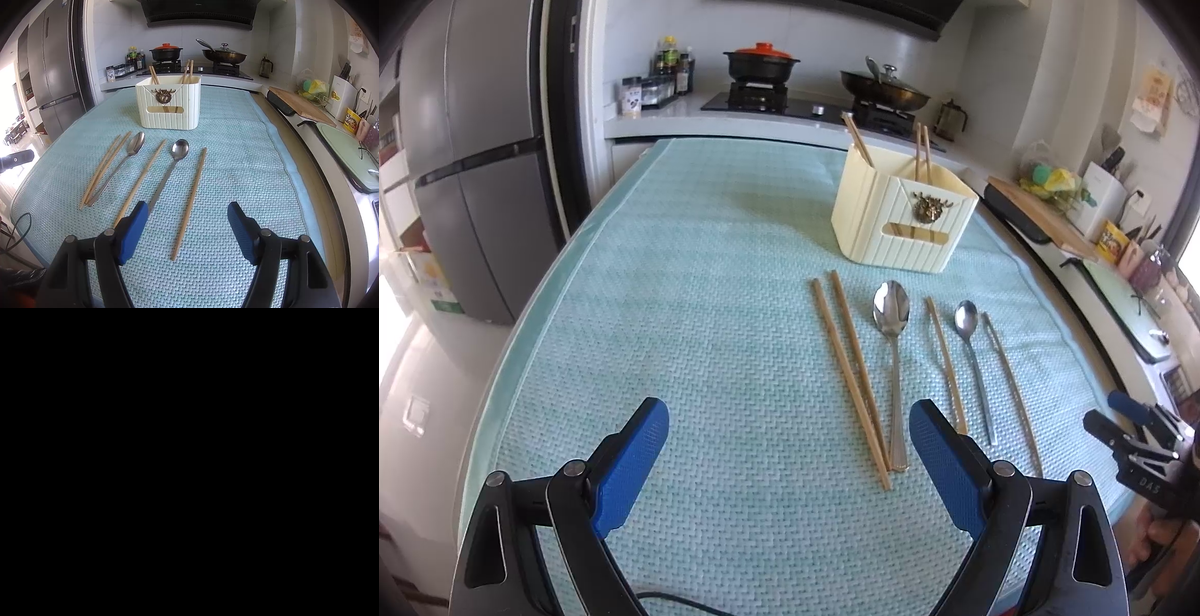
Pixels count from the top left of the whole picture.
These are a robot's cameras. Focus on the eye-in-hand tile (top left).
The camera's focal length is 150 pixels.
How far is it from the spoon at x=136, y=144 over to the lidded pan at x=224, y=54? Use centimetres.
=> 83.7 cm
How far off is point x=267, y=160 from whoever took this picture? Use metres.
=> 0.294 m
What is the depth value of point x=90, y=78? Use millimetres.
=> 656 mm
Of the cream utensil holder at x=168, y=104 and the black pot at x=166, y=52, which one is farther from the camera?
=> the black pot
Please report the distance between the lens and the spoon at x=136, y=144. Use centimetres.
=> 30.6 cm
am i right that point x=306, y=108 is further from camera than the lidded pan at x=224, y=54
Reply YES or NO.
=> NO
